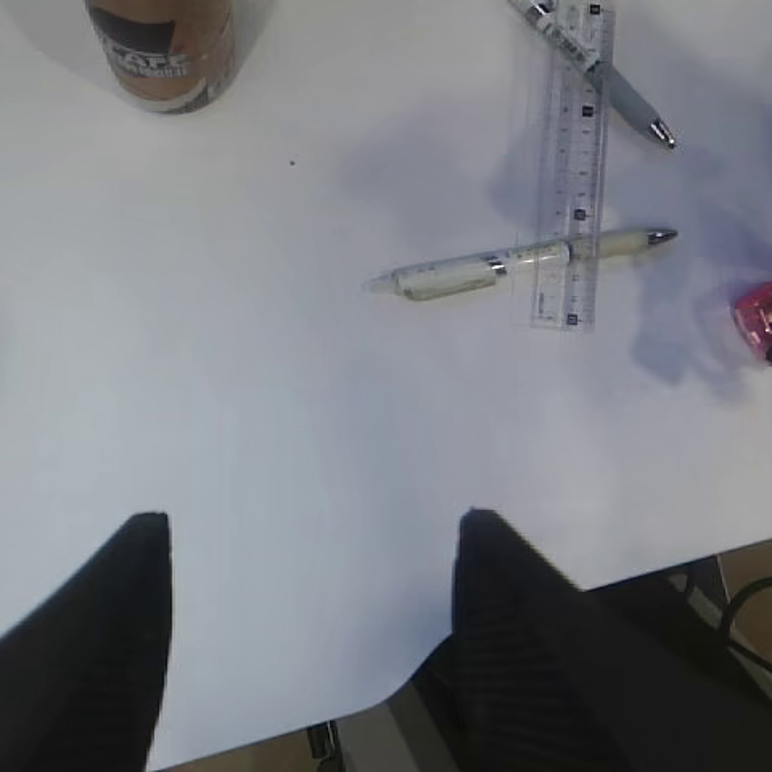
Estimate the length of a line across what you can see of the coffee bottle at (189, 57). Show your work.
True size ≈ 5.6 cm
Opposite edges: (108, 57), (234, 57)
Size in pixels = 234 - 108 = 126 px
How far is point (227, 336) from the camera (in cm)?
37.1
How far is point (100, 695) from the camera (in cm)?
8.5
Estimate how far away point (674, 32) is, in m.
0.393
